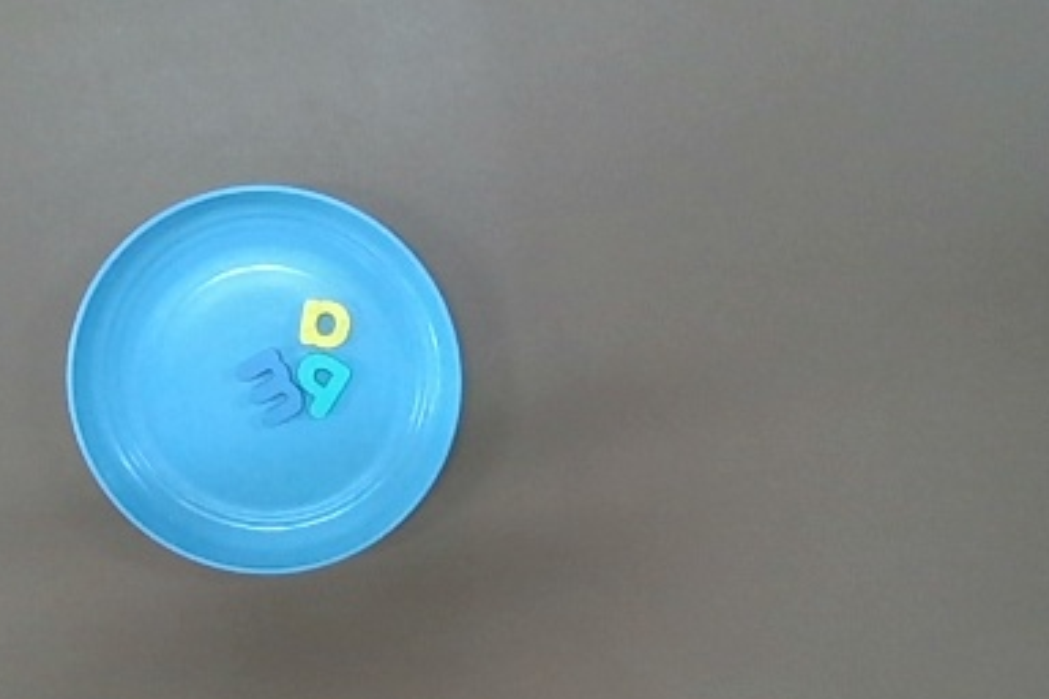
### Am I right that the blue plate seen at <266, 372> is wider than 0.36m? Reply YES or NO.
NO

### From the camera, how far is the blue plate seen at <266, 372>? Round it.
Approx. 0.55m

